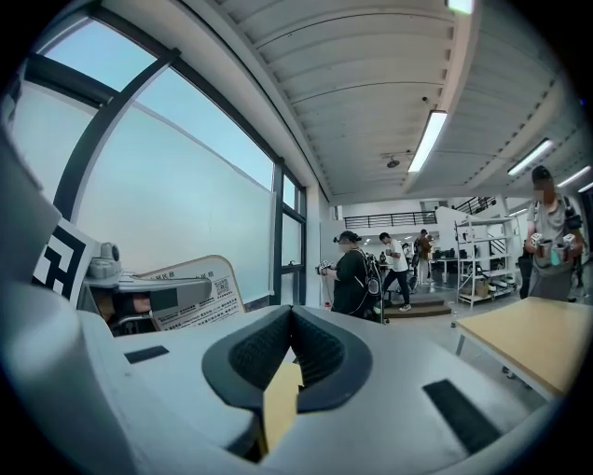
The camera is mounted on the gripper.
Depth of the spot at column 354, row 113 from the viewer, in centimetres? 130.4 centimetres.
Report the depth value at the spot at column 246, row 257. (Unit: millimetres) 1268 millimetres.
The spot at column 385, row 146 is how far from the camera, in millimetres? 1760 millimetres.
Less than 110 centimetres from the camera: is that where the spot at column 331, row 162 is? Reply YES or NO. NO.
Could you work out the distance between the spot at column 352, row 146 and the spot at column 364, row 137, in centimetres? 22.7 centimetres.
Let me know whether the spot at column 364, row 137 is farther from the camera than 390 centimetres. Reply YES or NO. NO.
